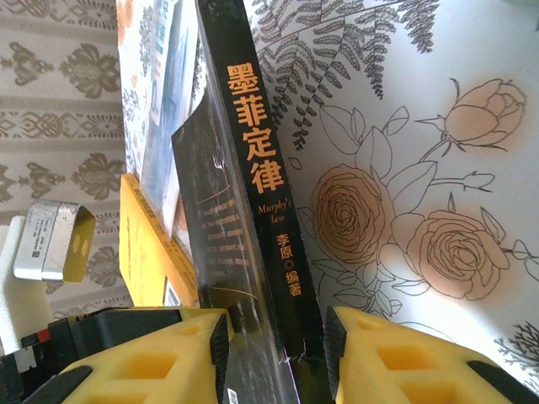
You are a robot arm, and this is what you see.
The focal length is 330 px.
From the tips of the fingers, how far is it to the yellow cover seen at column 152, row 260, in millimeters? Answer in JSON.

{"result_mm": 241}

